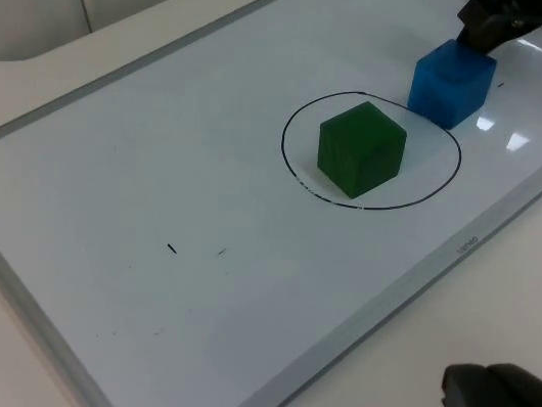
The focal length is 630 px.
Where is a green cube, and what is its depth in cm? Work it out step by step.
Location: (362, 142)
Edge pixels: (320, 169), (402, 128)
Size in pixels = √((402 − 320)² + (169 − 128)²) = 92 px
Real size ≈ 7.4 cm
Depth = focal length × real size ÷ size in pixels = 630 × 7.4 ÷ 92 = 50.7 cm
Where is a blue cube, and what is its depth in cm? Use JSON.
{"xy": [453, 78], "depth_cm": 54.1}
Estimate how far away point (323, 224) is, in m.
0.509
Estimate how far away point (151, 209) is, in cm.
53.3
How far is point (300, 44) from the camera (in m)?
0.679
